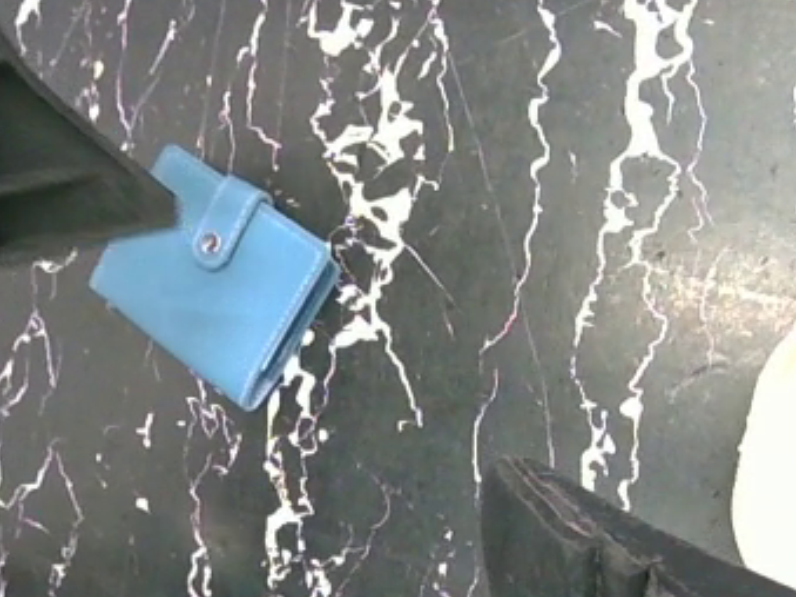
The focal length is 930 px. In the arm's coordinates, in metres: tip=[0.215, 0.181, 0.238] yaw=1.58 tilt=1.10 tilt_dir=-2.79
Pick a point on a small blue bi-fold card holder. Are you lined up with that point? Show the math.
Small blue bi-fold card holder: at (228, 287)
Spot straight below the gripper: (560, 476)
Gap right in the image ~ -0.129 m
Gap up in the image ~ 0.080 m
Image right, in the arm's axes = (cos(yaw), sin(yaw)) = (cos(1.58), sin(1.58)) = (-0.009, 1.000)
Image up, in the arm's axes = (-sin(yaw), cos(yaw)) = (-1.000, -0.009)
Move = gap right * image right + gap up * image up = -0.129 * (-0.009, 1.000) + 0.080 * (-1.000, -0.009) = (-0.079, -0.130) m
New position = tip + move = (0.215, 0.181) + (-0.079, -0.130) = (0.136, 0.051) m
Distance to move = sqrt((-0.079)**2 + (-0.130)**2) = 0.152 m
Lined up (within 0.02 m)? 0.152 >= 0.02, so no
